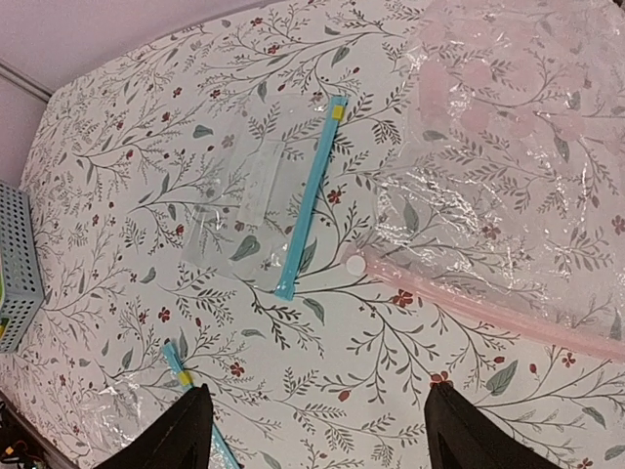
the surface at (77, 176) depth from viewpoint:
45 cm
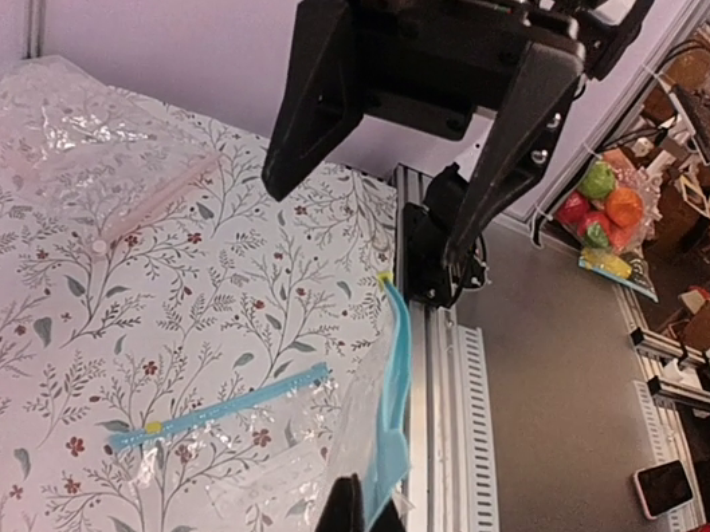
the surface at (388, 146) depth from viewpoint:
80 cm
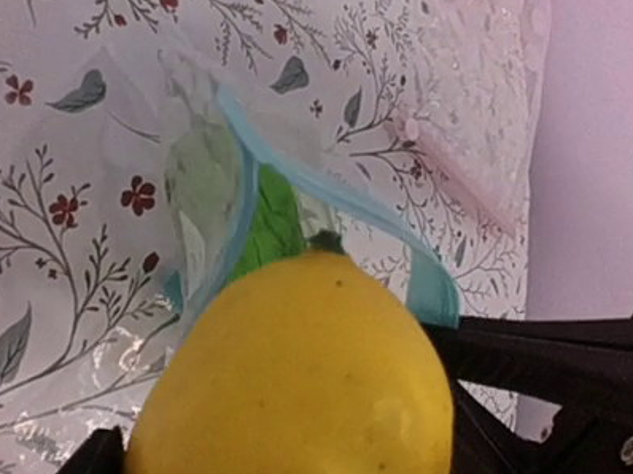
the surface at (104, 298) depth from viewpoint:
21 cm
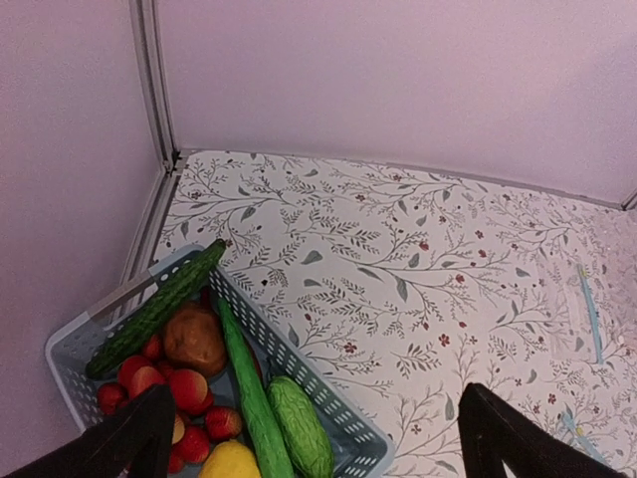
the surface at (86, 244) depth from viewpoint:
34 cm
